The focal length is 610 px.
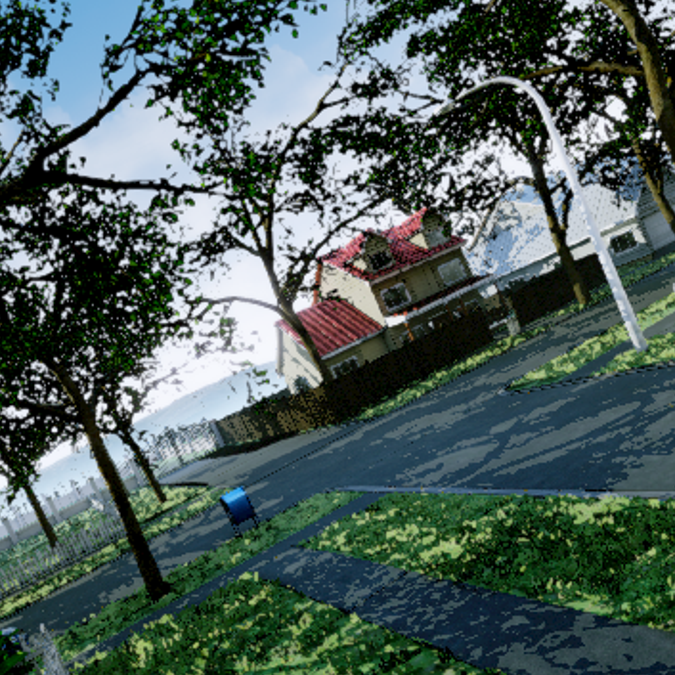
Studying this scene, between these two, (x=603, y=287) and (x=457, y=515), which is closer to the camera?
(x=457, y=515)

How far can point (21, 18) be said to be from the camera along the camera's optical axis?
38.9 feet

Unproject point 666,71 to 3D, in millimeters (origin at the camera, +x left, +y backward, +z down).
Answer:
(-13207, -28703, -10527)

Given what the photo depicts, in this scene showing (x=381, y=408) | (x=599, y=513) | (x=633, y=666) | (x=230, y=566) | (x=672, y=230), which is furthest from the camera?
(x=672, y=230)

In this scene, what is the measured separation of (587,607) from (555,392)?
11939 millimetres

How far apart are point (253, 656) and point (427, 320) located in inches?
1370

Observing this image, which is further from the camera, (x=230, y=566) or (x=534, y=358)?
(x=534, y=358)

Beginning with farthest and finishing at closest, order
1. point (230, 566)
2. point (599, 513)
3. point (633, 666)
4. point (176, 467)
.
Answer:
point (176, 467) > point (230, 566) > point (599, 513) > point (633, 666)

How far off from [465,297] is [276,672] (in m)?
38.1

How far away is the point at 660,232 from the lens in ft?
152

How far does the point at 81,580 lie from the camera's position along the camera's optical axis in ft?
65.3

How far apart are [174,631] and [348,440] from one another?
1518cm

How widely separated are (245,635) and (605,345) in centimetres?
1632

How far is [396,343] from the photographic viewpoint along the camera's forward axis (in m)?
40.5

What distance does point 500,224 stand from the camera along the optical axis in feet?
192

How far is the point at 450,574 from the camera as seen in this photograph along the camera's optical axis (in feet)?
28.5

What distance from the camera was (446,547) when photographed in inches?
386

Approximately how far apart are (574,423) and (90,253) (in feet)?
37.0

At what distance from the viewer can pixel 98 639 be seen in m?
12.2

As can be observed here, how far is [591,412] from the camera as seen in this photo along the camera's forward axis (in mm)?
14529

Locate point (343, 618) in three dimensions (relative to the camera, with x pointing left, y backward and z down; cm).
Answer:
(-8, -854, 414)

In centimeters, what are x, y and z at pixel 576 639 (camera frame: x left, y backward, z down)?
(-238, -607, 305)

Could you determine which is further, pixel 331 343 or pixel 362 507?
pixel 331 343
